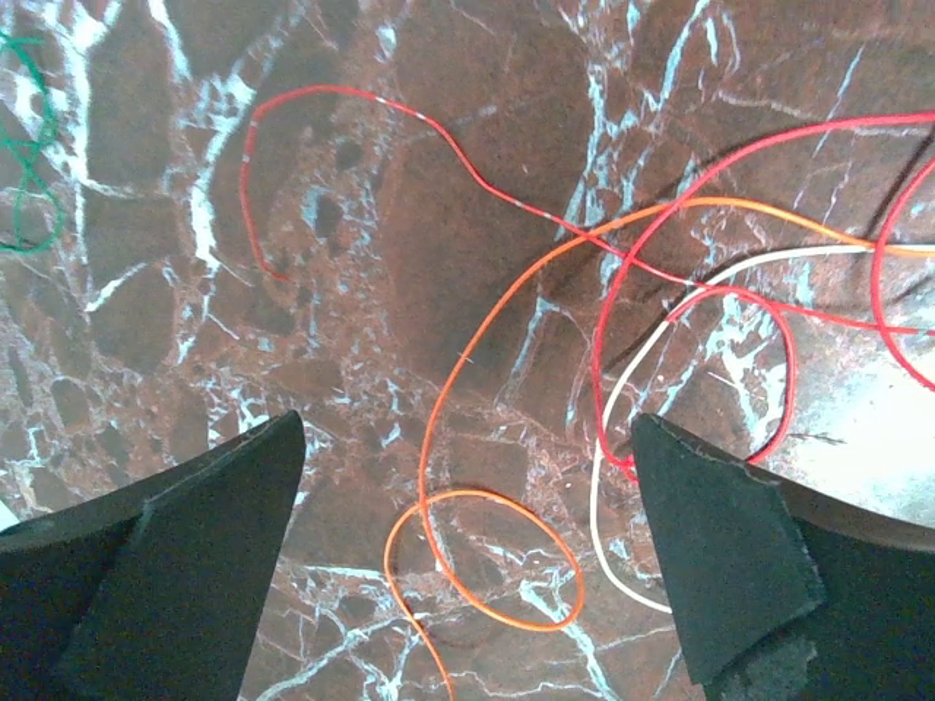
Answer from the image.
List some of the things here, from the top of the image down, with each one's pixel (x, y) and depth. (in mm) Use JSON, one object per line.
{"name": "green string", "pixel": [27, 152], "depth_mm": 286}
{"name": "red cord", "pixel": [890, 222], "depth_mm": 161}
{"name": "red cord", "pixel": [744, 294], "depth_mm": 182}

